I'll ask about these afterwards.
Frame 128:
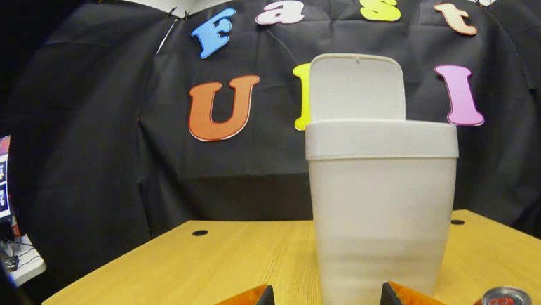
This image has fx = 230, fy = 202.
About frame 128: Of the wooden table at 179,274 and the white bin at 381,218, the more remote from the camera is the wooden table.
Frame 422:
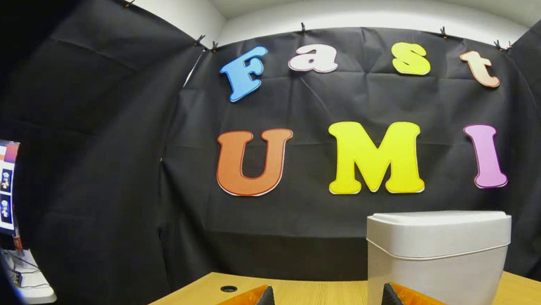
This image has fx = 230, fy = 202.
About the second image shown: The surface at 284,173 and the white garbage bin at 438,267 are 64.1 cm apart.
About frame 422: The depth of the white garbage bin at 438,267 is 15.9 cm.
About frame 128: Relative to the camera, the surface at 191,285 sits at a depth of 33.8 cm.
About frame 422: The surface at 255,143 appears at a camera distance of 86.0 cm.
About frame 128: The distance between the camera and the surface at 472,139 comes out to 56.8 cm.
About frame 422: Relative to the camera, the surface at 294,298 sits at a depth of 47.9 cm.
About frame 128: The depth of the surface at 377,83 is 37.9 cm.
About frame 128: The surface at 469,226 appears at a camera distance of 41.9 cm.
